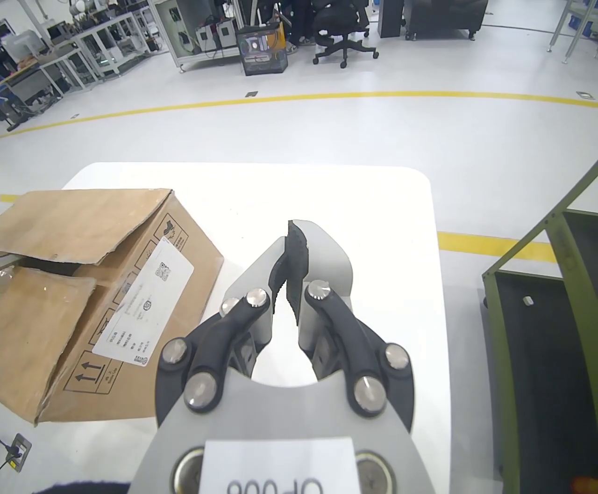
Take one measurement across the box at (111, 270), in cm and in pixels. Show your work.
Actual size ≈ 25.9 cm
Opposite edges: (111, 190), (111, 418)
Size in the image = 418 − 190 = 228 px
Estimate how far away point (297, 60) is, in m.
2.56
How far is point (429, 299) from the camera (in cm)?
29.9
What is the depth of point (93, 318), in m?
0.19
